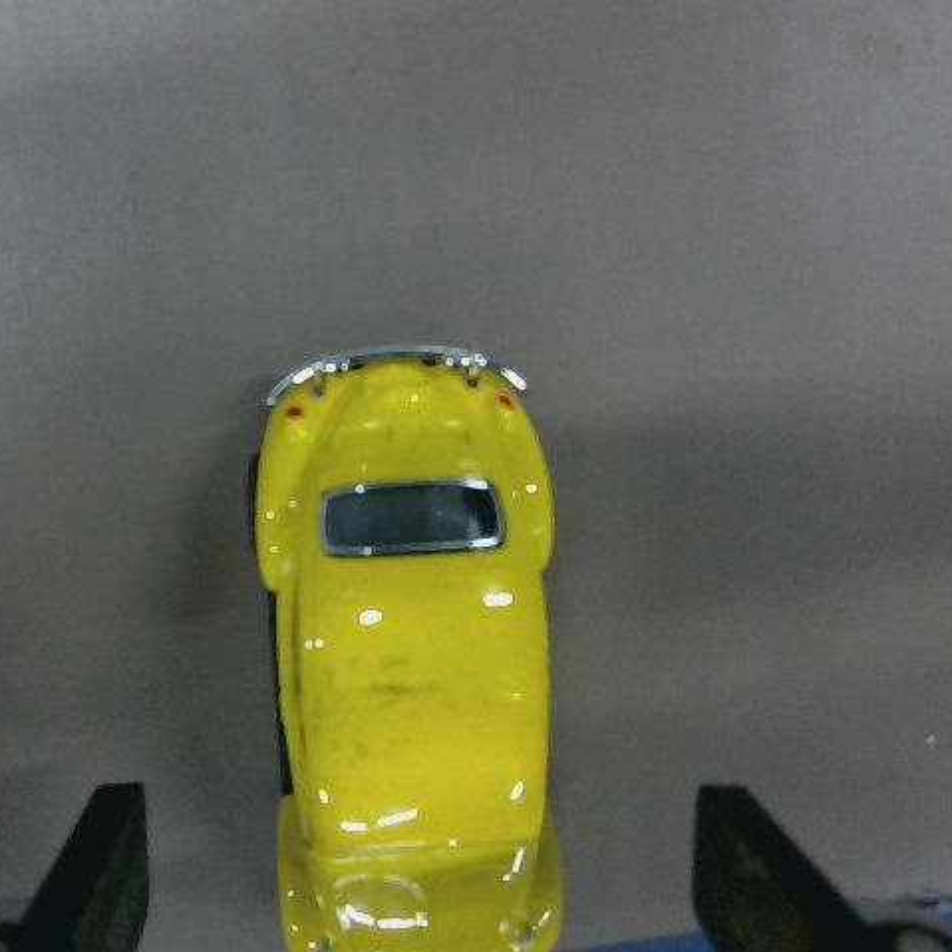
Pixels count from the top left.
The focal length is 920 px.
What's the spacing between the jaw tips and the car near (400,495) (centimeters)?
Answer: 6.1 cm
